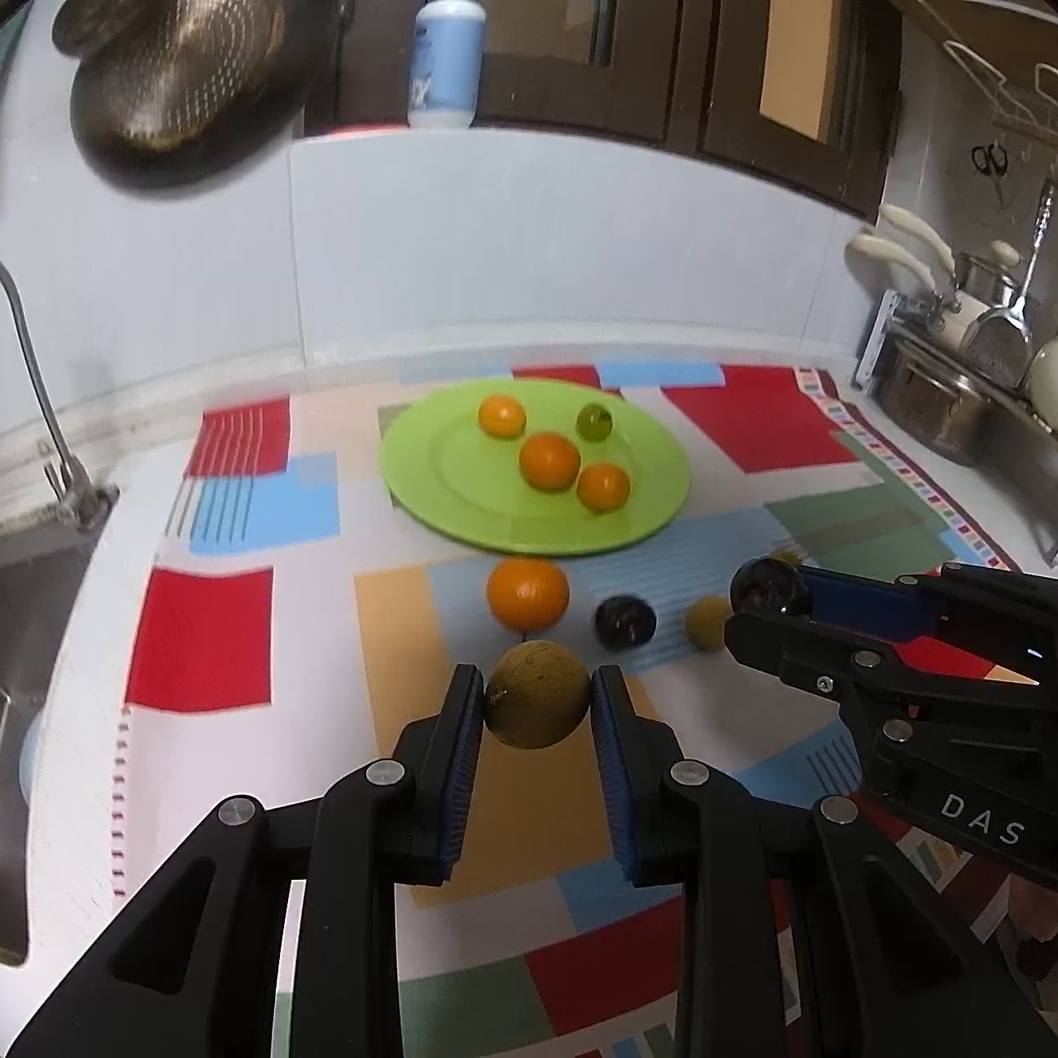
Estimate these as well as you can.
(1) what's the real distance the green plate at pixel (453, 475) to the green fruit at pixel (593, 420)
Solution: Approximately 11.6 cm.
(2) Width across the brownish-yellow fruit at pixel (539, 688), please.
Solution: 2.5 cm
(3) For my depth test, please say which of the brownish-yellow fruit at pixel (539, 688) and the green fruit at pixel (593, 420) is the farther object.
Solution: I think the green fruit.
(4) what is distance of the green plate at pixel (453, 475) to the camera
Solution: That's 33.7 cm.
